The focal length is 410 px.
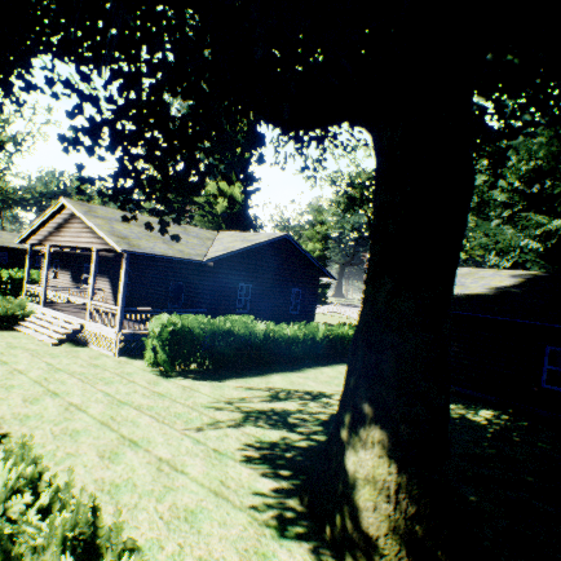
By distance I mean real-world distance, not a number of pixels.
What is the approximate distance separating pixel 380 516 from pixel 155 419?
6.46 meters

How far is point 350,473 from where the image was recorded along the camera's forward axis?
6.36 metres

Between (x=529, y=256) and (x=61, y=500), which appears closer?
(x=61, y=500)

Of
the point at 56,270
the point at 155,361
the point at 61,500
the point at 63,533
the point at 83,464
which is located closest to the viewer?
the point at 63,533

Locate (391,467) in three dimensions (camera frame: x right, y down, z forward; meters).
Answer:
(1.57, 2.73, 6.17)

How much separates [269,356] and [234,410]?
7.06 m

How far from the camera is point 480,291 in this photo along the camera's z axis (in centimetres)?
2008

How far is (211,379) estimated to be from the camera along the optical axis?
50.3 feet

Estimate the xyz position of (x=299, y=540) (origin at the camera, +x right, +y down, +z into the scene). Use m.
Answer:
(0.26, 4.05, 6.43)

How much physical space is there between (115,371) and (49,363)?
244 centimetres

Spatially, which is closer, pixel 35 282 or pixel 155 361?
pixel 155 361

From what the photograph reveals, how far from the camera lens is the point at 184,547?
5811 millimetres

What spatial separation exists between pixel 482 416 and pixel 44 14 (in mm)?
17515

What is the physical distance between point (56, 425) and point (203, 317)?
26.2 feet

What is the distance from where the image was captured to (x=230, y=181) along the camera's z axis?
38060mm

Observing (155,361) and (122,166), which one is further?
(155,361)

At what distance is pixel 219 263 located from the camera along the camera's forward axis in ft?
68.6

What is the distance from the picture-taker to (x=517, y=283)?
20.5m

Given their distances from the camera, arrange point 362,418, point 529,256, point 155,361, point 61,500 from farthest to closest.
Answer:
point 529,256 > point 155,361 > point 362,418 > point 61,500

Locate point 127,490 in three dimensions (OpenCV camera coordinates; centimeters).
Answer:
(-272, 371, 701)

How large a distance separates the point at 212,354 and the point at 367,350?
38.6ft

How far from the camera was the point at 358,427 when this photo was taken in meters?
6.40

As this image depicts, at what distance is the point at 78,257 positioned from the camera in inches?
1141
